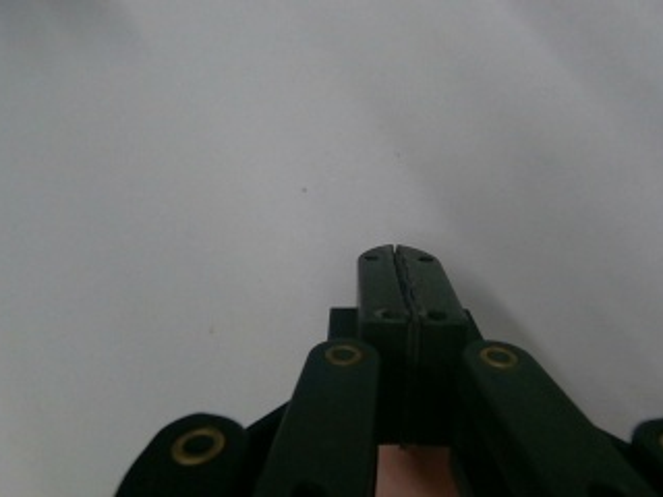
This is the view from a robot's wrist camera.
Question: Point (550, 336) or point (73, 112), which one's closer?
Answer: point (550, 336)

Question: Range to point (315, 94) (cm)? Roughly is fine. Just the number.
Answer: 14

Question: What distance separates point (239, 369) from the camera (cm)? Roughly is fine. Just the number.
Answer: 12

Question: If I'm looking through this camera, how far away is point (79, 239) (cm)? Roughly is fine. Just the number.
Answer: 15

